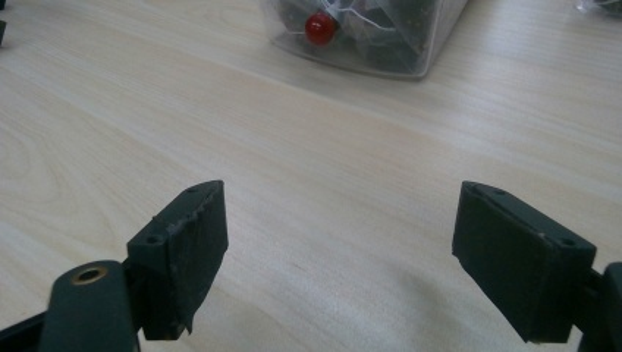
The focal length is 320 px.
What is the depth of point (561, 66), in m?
0.202
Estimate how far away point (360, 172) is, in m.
0.153
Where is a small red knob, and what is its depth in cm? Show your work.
Pixel: (320, 25)
Edge pixels: (305, 28), (336, 28)
Size in the image = 336 - 305 = 31 px
True size ≈ 1.8 cm
Depth = focal length * true size / size in the image = 320 * 1.8 / 31 = 18.6 cm
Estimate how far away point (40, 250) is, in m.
0.133
